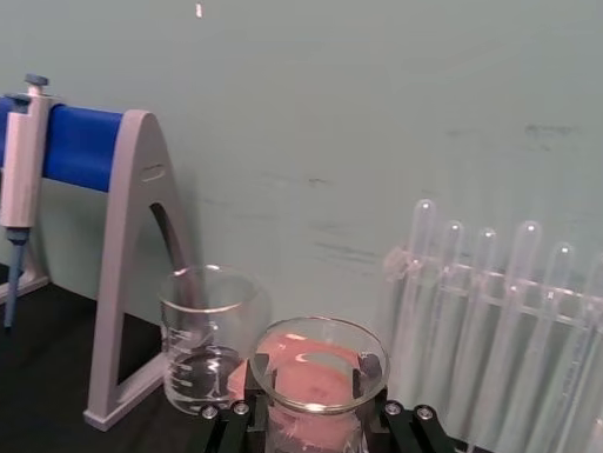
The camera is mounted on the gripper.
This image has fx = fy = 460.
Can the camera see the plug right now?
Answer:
No
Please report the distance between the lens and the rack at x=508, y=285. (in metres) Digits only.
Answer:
0.366
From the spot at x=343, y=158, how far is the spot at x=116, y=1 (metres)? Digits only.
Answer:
0.291
